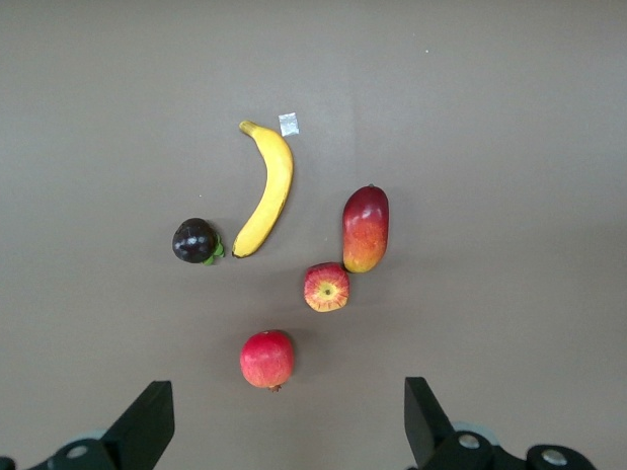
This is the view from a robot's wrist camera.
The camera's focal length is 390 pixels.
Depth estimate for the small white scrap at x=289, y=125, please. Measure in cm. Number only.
55.5
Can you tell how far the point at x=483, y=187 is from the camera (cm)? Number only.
56.3
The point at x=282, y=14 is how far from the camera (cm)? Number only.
53.4
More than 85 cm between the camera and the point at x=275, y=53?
No.
